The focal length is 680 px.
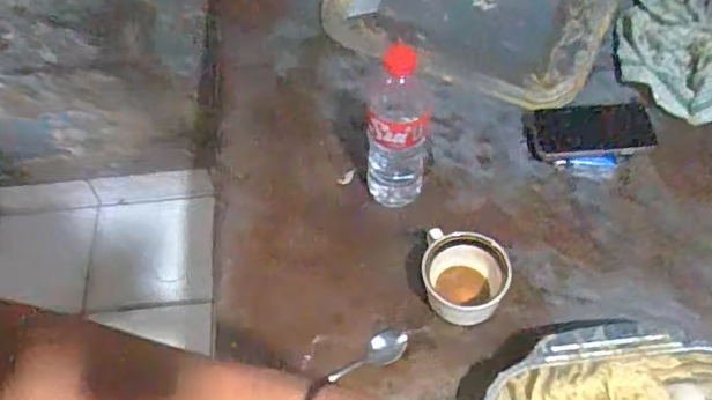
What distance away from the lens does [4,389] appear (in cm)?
32.9

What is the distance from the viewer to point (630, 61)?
0.934 metres

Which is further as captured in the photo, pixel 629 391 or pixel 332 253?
pixel 332 253

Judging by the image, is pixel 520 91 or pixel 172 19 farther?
pixel 172 19

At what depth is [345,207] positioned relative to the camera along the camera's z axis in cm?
85.8

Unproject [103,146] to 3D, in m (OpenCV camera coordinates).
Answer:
(-0.592, -0.126, 1.589)

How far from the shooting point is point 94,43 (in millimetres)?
1379

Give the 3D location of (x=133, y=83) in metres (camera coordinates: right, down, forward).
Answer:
(-0.480, -0.250, 1.462)

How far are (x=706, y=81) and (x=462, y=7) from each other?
13.86 inches

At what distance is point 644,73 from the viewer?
0.923 meters

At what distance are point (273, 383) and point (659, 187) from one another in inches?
25.78

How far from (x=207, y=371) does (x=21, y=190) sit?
60.49 inches

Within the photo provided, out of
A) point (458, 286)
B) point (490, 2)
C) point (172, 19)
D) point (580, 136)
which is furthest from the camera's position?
point (172, 19)

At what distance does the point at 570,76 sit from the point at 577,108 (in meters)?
0.048

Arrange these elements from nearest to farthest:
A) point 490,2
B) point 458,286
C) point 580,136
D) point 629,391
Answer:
1. point 629,391
2. point 458,286
3. point 580,136
4. point 490,2

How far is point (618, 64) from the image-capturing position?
93.2cm

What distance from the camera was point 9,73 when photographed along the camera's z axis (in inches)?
54.79

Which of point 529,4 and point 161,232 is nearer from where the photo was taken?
point 529,4

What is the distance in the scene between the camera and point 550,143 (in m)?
0.894

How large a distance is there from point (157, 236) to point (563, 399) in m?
1.331

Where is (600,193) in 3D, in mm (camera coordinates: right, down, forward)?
(306, -8, 848)

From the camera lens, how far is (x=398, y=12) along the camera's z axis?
1.022m

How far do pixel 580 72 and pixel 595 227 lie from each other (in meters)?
0.235
